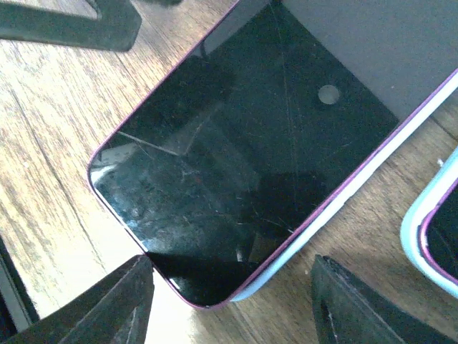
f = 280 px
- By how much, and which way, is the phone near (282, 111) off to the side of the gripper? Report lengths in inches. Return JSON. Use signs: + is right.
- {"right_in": 0.6}
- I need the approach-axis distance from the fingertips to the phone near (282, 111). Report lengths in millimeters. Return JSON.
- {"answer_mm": 20}
